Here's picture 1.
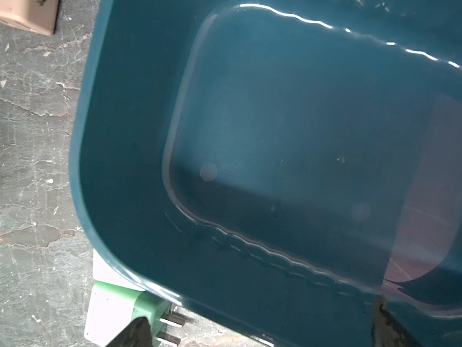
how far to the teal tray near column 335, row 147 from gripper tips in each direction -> 5 cm to the right, 4 cm up, 10 cm forward
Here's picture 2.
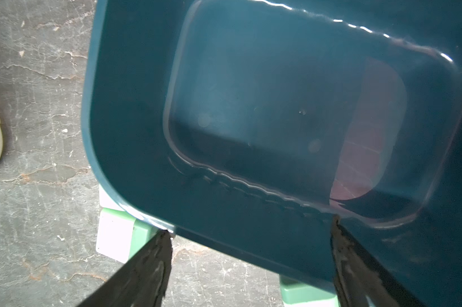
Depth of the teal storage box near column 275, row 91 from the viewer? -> 15 cm
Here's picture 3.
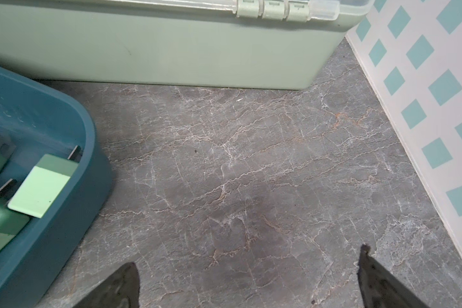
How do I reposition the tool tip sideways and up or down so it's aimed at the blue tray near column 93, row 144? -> 11 cm to the left, 3 cm up
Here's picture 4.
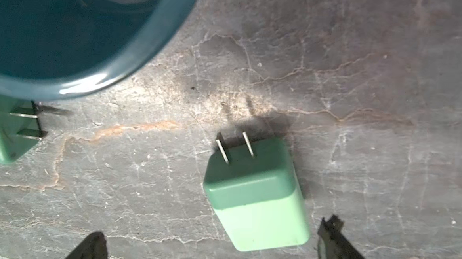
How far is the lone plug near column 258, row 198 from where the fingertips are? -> 4 cm
